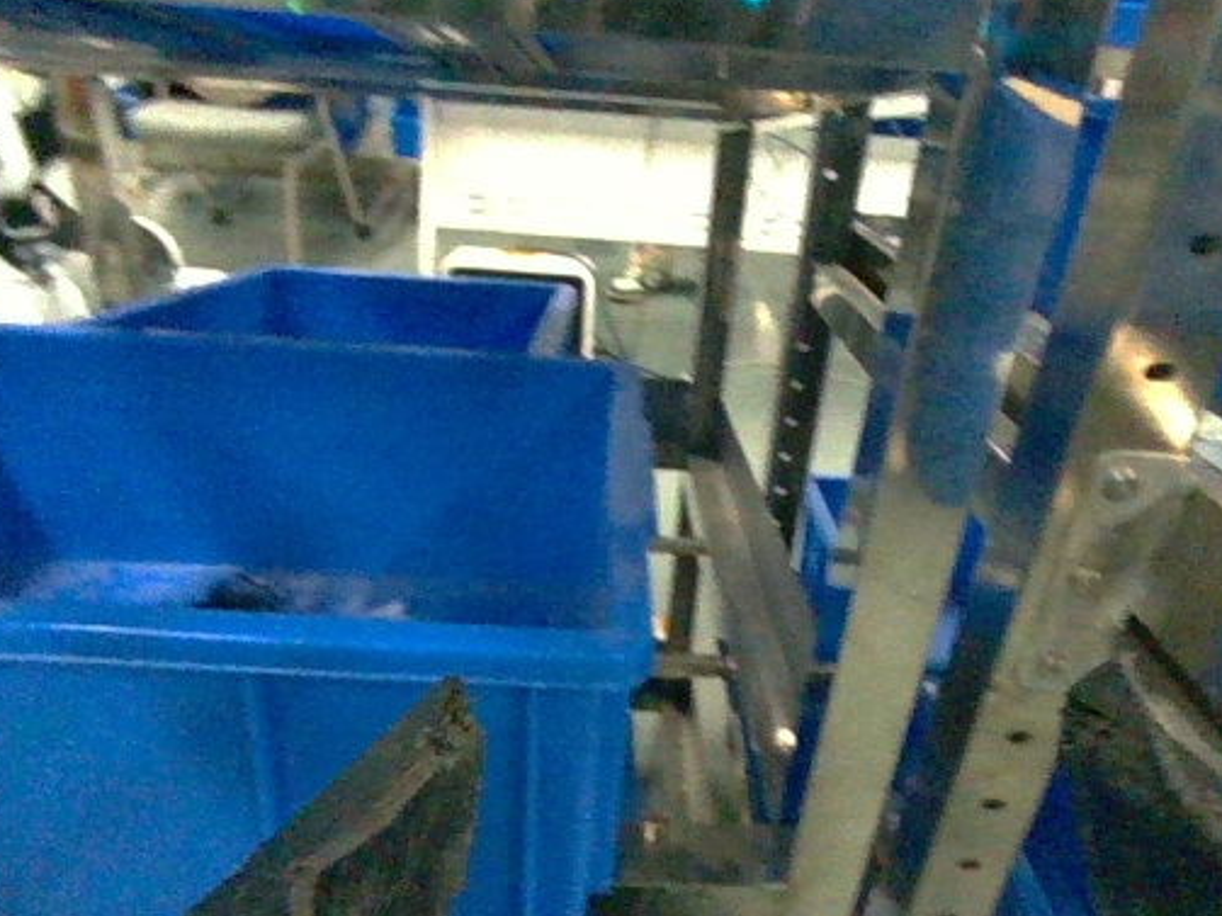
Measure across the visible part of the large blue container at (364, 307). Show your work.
Physical span ≈ 35.4 cm
Endpoints: (170, 297), (570, 319)
Apparent span = √((570 − 170)² + (319 − 297)²) = 401 px
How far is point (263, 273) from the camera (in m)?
1.048
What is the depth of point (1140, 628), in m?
0.434
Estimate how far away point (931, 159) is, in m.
0.322
